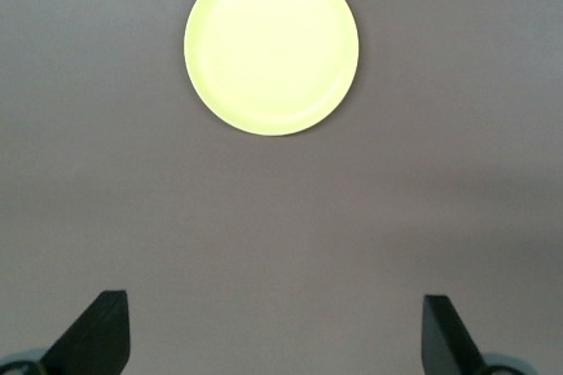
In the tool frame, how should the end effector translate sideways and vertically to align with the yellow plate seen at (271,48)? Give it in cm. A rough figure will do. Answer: 3 cm left, 10 cm up
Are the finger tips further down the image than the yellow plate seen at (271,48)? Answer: yes
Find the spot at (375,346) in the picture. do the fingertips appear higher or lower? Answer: higher
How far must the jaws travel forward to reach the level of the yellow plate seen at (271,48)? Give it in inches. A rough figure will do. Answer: 15 in
